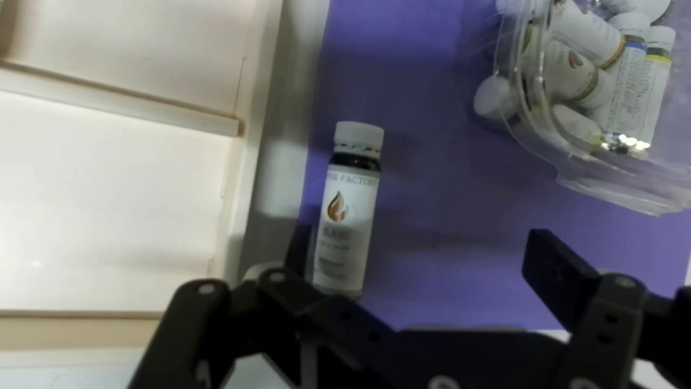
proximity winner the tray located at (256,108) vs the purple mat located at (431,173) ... the tray
